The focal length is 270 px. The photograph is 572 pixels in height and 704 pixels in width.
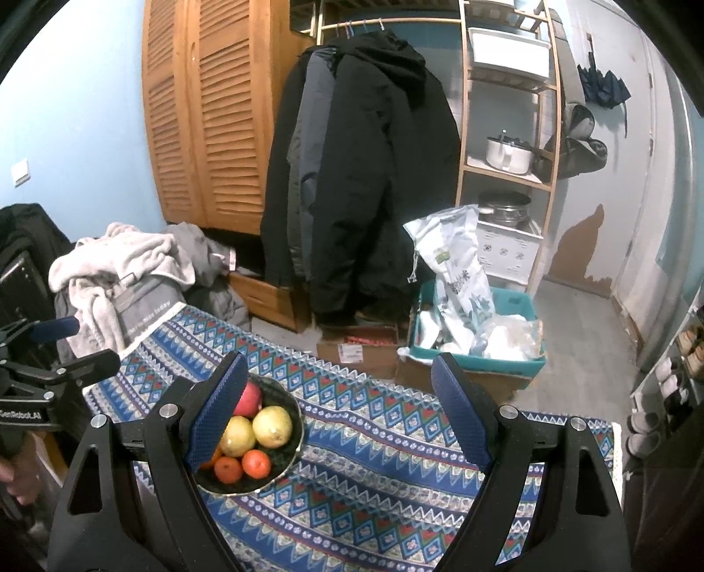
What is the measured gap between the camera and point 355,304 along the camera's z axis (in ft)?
2.865

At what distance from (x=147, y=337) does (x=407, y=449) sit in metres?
0.638

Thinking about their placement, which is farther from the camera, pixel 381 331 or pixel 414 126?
pixel 381 331

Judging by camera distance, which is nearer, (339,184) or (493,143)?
(339,184)

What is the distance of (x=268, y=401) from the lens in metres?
0.453

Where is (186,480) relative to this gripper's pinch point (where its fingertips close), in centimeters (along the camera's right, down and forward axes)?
(-3.8, 1.1, -8.4)

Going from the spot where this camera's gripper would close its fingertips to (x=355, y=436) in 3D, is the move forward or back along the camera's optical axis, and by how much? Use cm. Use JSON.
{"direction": "forward", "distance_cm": 25.2}

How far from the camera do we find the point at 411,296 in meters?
0.725

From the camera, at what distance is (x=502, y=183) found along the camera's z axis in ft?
2.714

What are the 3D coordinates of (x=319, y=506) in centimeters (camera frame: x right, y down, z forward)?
(-3.0, 30.9, 28.4)

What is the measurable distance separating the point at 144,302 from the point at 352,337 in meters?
0.669

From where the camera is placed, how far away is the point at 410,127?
0.547m

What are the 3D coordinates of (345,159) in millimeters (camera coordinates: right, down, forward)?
(10, -278, 557)

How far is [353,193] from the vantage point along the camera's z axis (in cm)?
58.0

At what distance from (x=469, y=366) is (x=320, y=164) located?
1.891ft

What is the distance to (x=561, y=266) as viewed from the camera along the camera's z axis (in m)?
1.275

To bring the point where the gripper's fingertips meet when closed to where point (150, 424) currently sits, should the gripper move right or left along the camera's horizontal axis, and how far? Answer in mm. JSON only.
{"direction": "left", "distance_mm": 59}

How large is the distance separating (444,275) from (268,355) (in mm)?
419

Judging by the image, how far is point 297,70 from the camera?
1.815 ft

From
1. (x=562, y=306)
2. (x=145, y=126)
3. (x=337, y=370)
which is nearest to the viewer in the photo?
(x=337, y=370)

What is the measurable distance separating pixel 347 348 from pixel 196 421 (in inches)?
31.38

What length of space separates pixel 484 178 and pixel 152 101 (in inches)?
54.61

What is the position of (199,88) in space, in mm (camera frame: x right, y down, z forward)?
(-475, -664, 647)

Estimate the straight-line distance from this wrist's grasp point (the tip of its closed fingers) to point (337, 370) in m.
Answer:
0.396

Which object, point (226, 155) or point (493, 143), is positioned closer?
point (493, 143)

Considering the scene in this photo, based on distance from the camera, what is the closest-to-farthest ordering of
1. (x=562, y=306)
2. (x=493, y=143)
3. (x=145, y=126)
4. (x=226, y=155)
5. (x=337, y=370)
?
(x=337, y=370)
(x=493, y=143)
(x=226, y=155)
(x=145, y=126)
(x=562, y=306)

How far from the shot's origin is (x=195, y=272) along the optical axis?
2.790 ft
